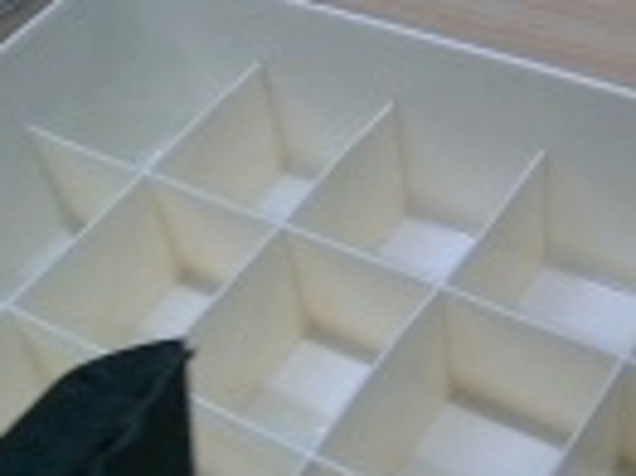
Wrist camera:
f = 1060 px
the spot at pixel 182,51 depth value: 40.8cm
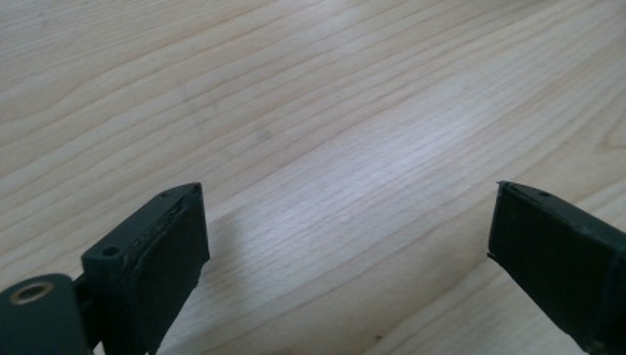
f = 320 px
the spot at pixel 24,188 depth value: 11.6cm
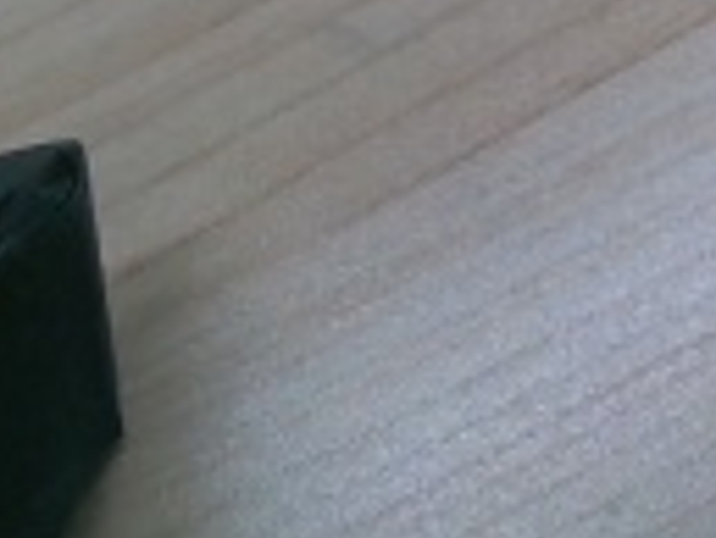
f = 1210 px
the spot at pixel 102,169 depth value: 11.2cm
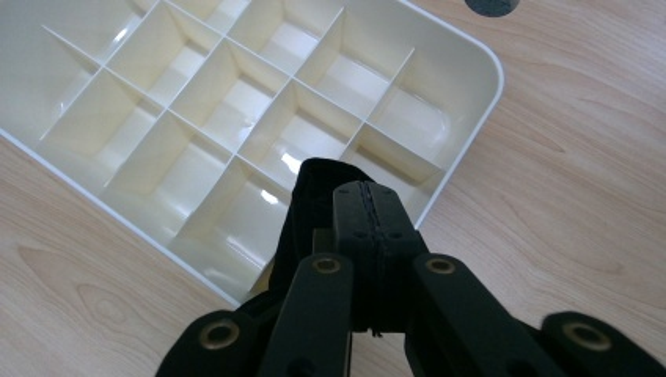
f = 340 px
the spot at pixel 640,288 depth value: 24.1cm
